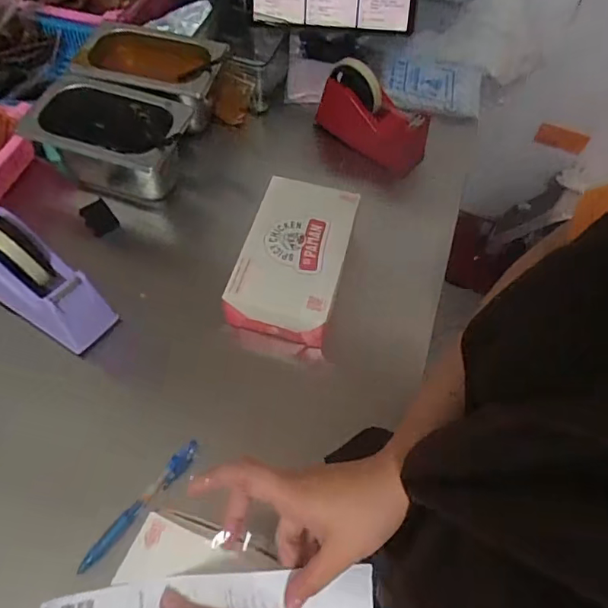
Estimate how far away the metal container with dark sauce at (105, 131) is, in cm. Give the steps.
Opposite edges: (19, 121), (178, 161)
Real size parallel to the image plane ≈ 19.9 cm
Size in pixels = √((178 - 19)² + (161 - 121)²) = 164 px
Focal length ≈ 520 px
Distance = focal length × real size / size in pixels = 520 × 19.9 / 164 = 63.1 cm
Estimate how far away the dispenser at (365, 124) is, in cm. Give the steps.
Opposite edges: (325, 84), (424, 154)
Real size parallel to the image plane ≈ 16.5 cm
Size in pixels = √((424 - 325)² + (154 - 84)²) = 121 px
Distance = focal length × real size / size in pixels = 520 × 16.5 / 121 = 70.9 cm
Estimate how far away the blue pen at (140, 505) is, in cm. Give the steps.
Opposite edges: (198, 445), (77, 571)
Real size parallel to the image plane ≈ 15.7 cm
Size in pixels = √((198 - 77)² + (571 - 445)²) = 175 px
Distance = focal length × real size / size in pixels = 520 × 15.7 / 175 = 46.7 cm
